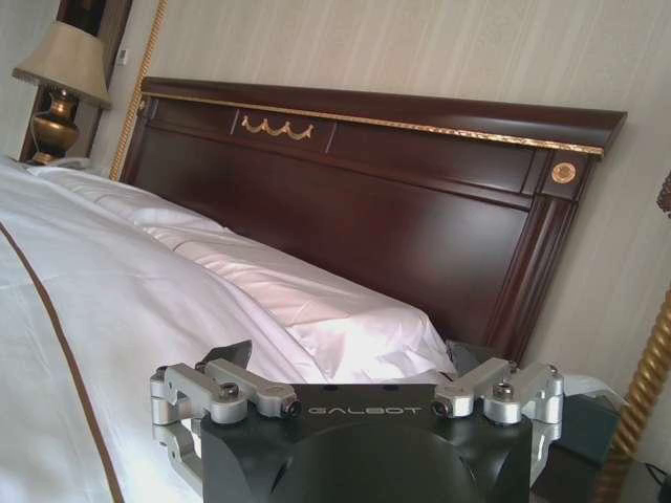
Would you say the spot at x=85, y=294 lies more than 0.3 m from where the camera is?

yes

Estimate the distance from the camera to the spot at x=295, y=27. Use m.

1.483

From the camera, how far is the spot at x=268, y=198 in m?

1.401

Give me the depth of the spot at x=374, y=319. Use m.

0.707

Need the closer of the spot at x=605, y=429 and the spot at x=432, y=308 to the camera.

spot at x=605, y=429

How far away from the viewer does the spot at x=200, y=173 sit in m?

1.645

